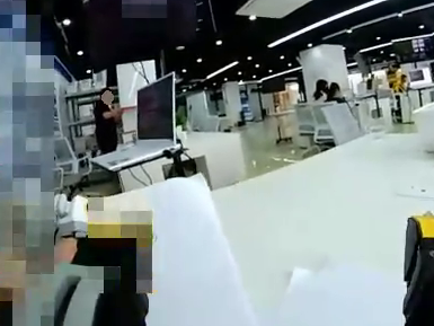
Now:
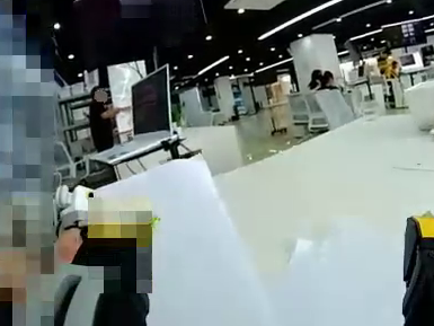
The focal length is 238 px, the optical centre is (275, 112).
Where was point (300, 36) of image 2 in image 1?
[310, 46]
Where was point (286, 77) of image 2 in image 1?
[294, 85]
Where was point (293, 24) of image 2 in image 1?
[304, 33]
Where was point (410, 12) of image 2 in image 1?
[421, 27]
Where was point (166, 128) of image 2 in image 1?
[169, 136]
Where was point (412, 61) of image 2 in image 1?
[420, 77]
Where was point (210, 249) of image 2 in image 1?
[205, 272]
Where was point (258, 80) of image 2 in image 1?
[266, 87]
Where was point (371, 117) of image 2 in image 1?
[377, 135]
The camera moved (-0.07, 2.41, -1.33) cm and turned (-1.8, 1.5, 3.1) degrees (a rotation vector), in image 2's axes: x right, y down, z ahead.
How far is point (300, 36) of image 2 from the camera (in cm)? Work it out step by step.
Same point in image 1: (310, 46)
Lens distortion: small
Corrected for the turn = (310, 46) rotated by (1.8, -1.5, -3.1) degrees = (300, 36)
Parallax in x = 300 - 300 = 0 px, too small to triangulate
Depth by eye ≈ 540.5 cm
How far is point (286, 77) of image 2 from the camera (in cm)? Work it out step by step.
Same point in image 1: (294, 85)
Lens distortion: small
Corrected for the turn = (294, 85) rotated by (1.8, -1.5, -3.1) degrees = (286, 77)
Parallax in x = 286 - 286 = 0 px, too small to triangulate
Depth by eye ≈ 557.3 cm
